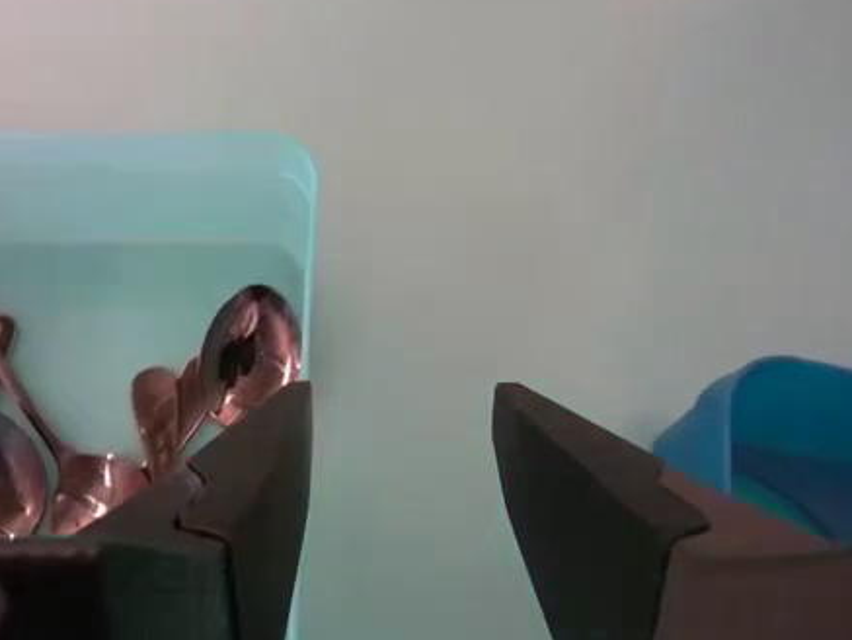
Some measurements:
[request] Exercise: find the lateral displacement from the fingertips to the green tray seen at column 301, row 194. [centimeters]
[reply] Left: 2.8 cm.
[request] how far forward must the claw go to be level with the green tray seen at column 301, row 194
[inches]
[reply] Approximately 5.5 in.
